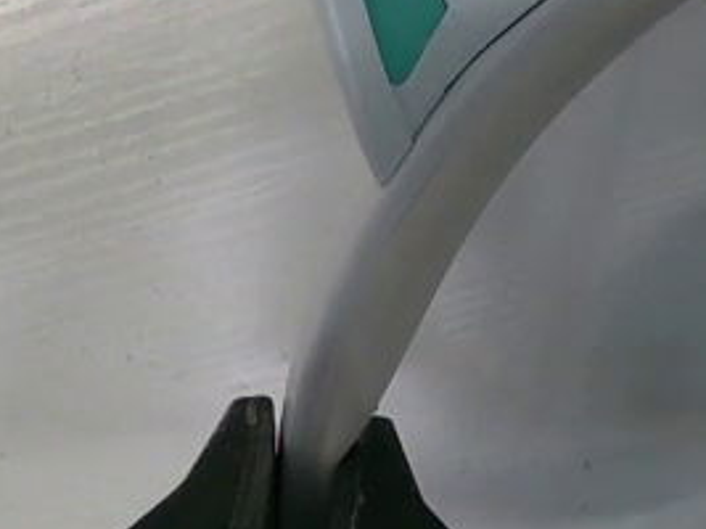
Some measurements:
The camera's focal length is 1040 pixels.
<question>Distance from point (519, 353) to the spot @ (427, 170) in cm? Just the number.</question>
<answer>12.5</answer>
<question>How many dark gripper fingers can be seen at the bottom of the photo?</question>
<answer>Two dark gripper fingers can be seen.</answer>
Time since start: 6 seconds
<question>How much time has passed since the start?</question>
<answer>6 seconds have passed since the start.</answer>
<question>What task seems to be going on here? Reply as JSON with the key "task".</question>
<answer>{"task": "gripping a curved grey object"}</answer>
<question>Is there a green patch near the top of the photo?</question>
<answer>Yes, there is a green patch near the top of the photo.</answer>
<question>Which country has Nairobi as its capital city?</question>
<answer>Nairobi is the capital city of Kenya.</answer>
